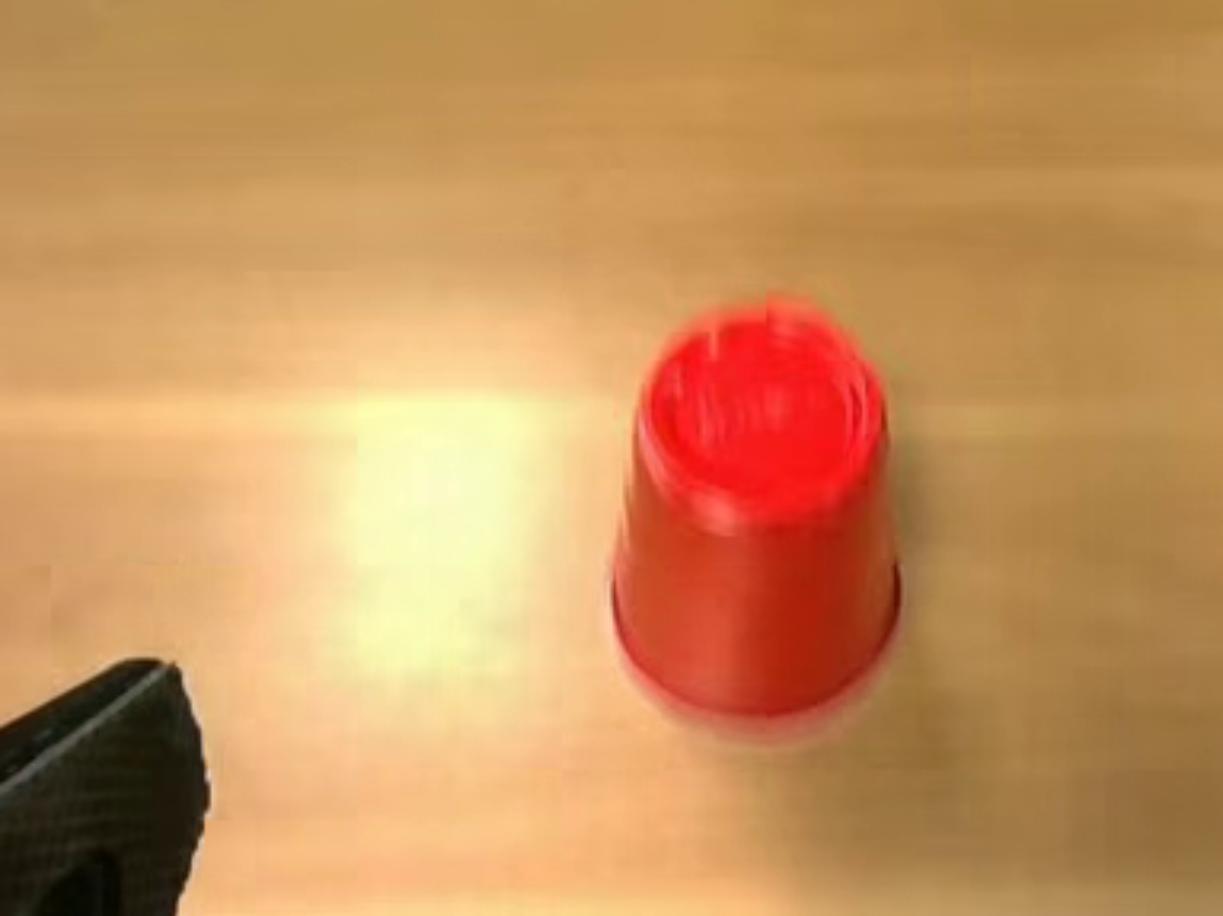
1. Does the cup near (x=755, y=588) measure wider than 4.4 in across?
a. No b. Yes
a
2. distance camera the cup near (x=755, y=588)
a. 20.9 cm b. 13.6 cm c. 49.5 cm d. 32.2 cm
d
